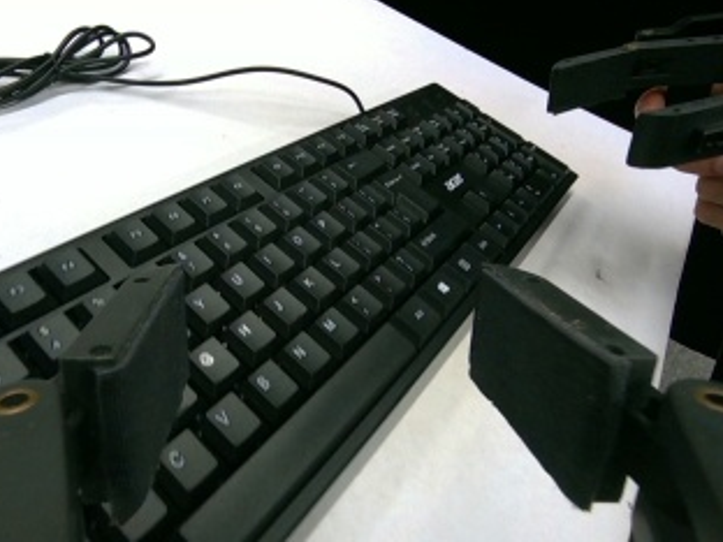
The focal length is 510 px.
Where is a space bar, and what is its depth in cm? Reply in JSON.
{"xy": [232, 515], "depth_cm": 14.0}
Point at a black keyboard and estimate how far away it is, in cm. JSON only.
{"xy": [332, 242], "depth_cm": 22.8}
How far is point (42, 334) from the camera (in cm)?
15.8
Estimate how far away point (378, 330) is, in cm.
19.9
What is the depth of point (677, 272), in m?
0.33
